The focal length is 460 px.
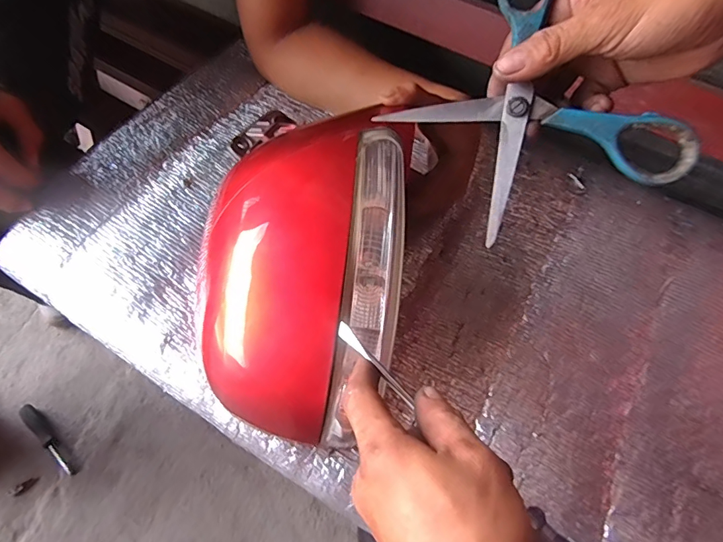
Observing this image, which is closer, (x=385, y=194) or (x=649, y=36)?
(x=649, y=36)

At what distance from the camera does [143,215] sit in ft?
1.441

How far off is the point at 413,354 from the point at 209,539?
51.6cm

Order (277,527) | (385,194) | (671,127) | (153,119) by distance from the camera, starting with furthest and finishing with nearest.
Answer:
(277,527) → (153,119) → (385,194) → (671,127)

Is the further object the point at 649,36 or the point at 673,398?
the point at 673,398

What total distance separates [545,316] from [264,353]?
0.252 metres

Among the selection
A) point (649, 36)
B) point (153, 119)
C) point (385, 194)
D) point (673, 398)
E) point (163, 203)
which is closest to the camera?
point (649, 36)

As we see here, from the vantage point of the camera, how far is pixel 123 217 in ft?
1.426

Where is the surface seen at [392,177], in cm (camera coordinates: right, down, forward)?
(2.3, -7.3, 36.0)

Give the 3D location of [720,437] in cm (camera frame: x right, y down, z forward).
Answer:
(28.1, 13.1, 39.2)

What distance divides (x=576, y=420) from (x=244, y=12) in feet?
1.707

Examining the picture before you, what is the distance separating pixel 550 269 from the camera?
1.487 feet

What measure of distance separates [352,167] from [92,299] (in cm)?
26.3

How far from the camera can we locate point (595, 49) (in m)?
0.274

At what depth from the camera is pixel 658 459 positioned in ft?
1.234

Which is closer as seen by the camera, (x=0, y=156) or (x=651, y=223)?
(x=0, y=156)

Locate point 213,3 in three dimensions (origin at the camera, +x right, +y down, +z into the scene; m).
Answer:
(-0.260, -0.470, 0.787)

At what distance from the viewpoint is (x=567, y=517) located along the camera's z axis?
0.343 metres

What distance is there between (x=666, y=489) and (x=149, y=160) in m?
0.540

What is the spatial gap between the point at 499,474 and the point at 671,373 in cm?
27.1

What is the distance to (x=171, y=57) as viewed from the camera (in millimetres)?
628

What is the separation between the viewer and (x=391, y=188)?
0.357m

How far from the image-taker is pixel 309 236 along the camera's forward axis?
331mm
